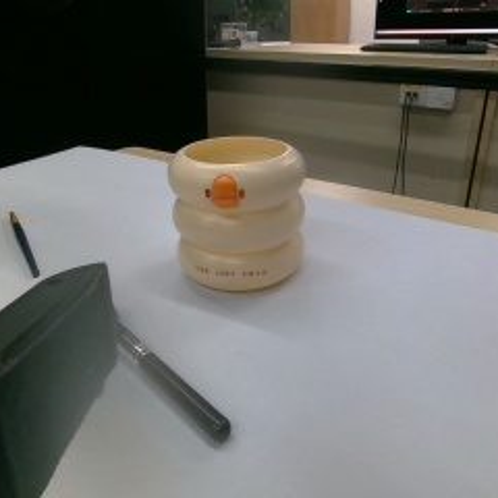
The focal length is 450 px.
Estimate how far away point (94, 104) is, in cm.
110.0
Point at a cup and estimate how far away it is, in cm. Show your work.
Location: (237, 212)
Endpoints: (173, 214), (303, 214)
Apparent size = 303 − 173 = 130 px
Actual size ≈ 9.7 cm
Depth = focal length × actual size ÷ apparent size = 450 × 9.7 ÷ 130 = 33.6 cm
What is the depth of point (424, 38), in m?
1.75
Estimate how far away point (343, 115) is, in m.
1.60
